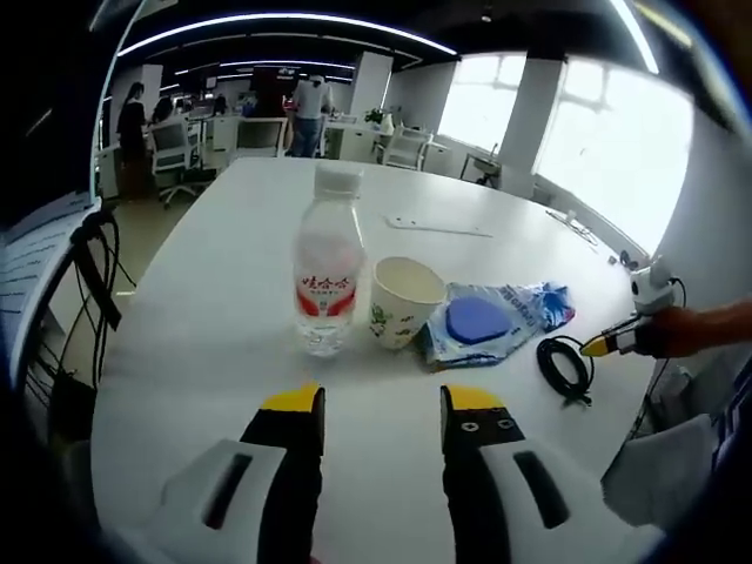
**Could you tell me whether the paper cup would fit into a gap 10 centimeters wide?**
yep

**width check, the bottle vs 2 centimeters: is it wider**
yep

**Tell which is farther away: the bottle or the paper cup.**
paper cup

